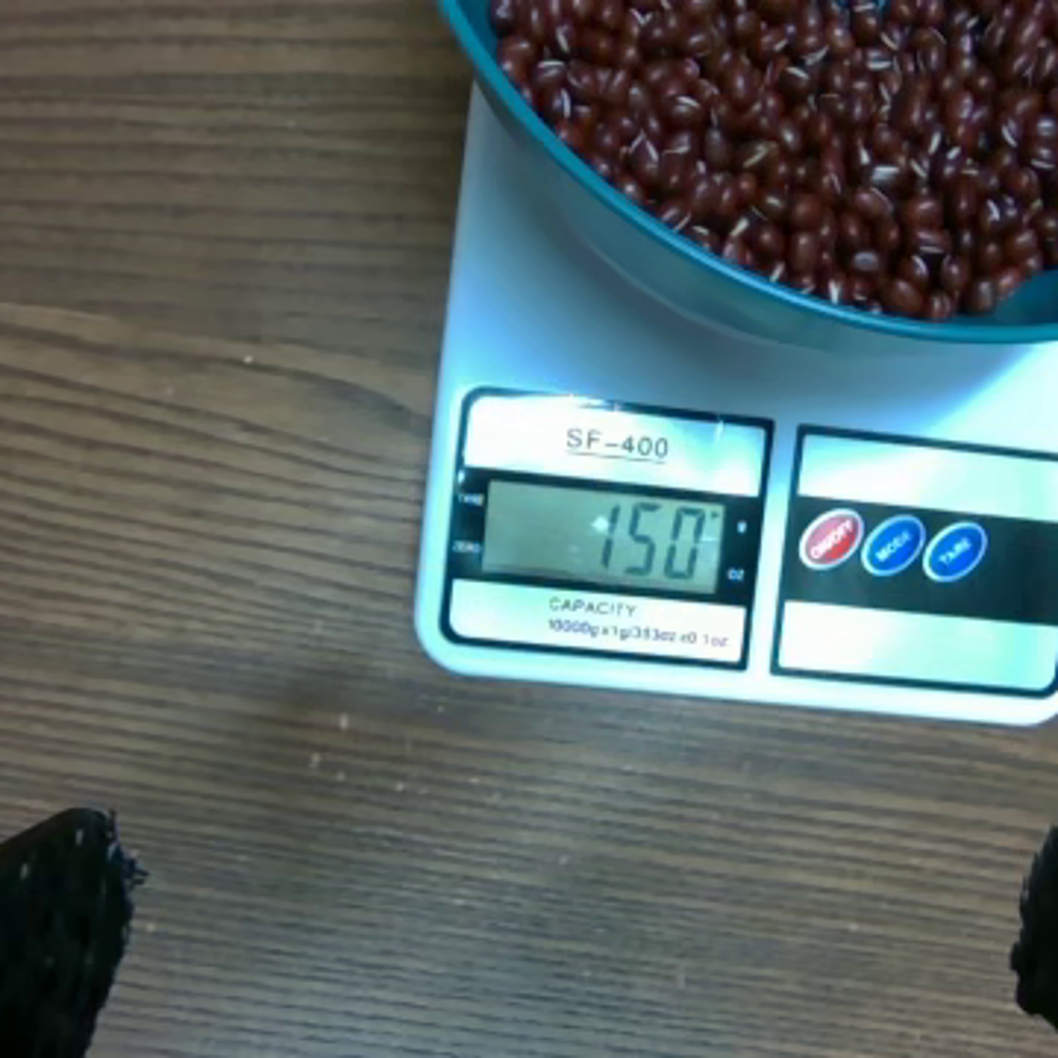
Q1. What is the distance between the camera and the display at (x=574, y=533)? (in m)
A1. 0.209 meters

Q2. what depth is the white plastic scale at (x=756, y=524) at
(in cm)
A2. 21.1 centimeters

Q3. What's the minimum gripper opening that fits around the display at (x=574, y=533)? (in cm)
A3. 2.0 centimeters

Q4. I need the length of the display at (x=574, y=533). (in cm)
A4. 5.1 centimeters

